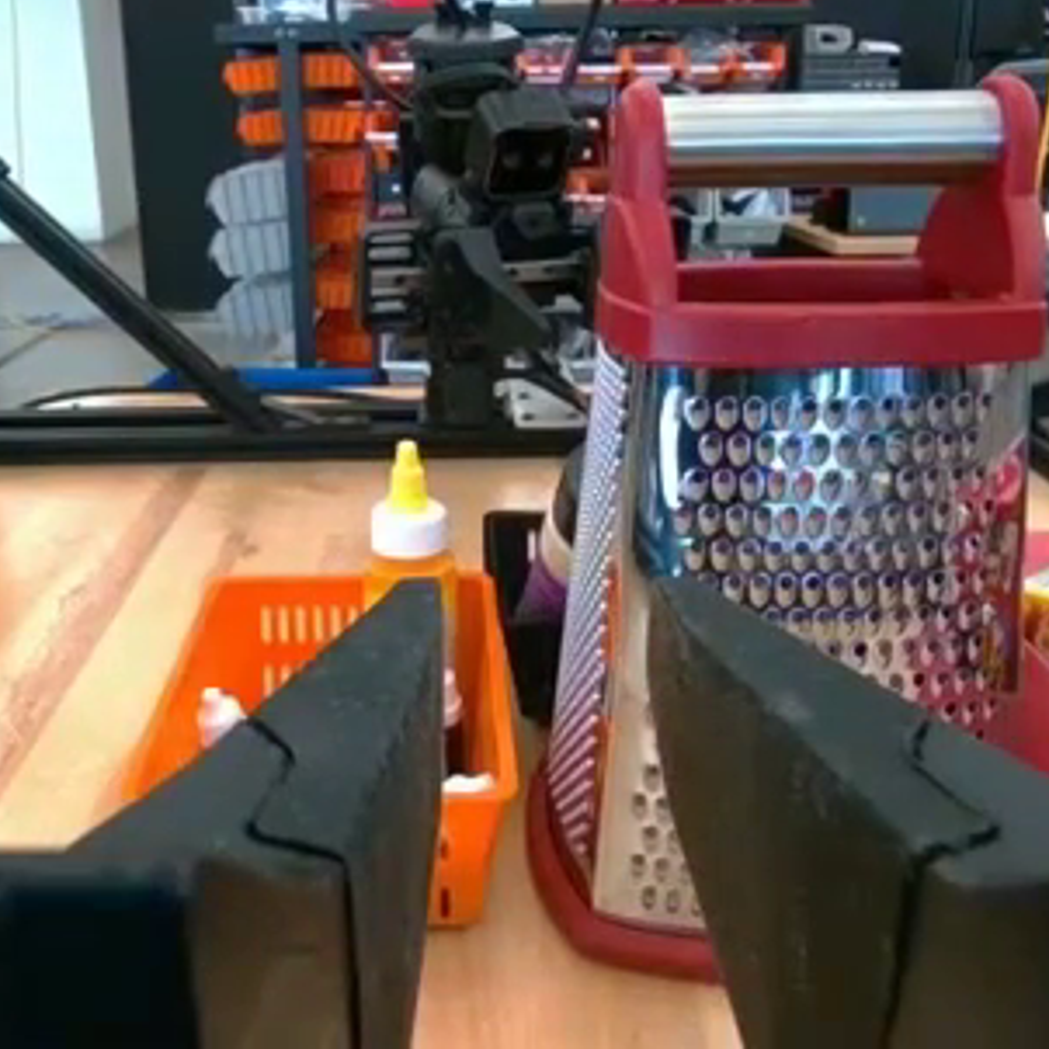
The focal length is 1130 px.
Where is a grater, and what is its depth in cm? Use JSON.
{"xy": [811, 404], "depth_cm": 28.6}
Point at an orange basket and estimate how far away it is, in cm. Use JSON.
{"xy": [269, 616], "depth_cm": 45.4}
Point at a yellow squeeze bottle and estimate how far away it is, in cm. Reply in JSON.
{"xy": [408, 512], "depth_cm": 40.5}
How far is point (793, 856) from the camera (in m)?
0.073
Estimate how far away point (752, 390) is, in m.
0.287
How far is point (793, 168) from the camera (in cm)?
30.0
